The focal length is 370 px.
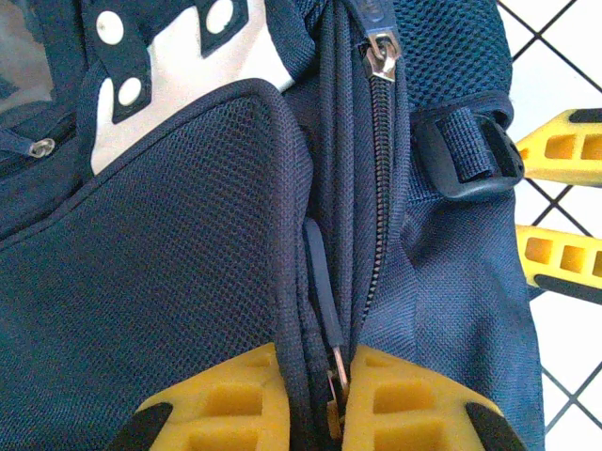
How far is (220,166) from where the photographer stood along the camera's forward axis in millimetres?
118

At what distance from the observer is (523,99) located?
11.62 inches

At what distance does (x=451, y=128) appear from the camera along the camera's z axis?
133 millimetres

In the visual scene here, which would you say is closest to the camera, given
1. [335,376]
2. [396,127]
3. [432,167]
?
[335,376]

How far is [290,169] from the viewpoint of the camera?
9.6cm

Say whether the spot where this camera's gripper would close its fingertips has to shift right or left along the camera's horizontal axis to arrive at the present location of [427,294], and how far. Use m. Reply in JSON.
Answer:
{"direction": "right", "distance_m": 0.044}

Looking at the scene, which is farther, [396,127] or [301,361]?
[396,127]

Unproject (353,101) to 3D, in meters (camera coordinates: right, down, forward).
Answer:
(0.015, -0.036, 0.106)

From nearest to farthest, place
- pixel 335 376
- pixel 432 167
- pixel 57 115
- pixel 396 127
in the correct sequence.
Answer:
pixel 335 376, pixel 396 127, pixel 432 167, pixel 57 115

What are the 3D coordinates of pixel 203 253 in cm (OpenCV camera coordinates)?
(-3.1, 0.8, 12.2)

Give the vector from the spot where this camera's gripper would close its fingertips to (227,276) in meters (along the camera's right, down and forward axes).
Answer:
(-0.024, -0.019, 0.023)

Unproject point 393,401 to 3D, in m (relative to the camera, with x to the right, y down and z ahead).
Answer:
(0.018, 0.034, 0.072)

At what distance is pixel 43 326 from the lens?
0.16m

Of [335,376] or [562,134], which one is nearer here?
[335,376]

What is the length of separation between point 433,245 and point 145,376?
114mm

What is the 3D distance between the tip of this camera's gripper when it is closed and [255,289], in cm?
2.7

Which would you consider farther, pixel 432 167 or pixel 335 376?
pixel 432 167

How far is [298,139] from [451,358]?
0.302 feet

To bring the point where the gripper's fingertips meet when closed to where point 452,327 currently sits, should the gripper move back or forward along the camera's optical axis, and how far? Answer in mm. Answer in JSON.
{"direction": "forward", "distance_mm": 37}

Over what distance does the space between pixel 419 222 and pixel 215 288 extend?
0.08m

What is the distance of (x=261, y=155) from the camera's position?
10.8 centimetres

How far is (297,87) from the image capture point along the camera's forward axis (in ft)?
0.42

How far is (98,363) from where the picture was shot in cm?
14.3

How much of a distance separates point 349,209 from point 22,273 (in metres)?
0.17

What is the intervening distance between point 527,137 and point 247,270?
139 mm

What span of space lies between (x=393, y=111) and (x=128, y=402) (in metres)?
0.13

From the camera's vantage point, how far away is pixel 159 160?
0.13 meters
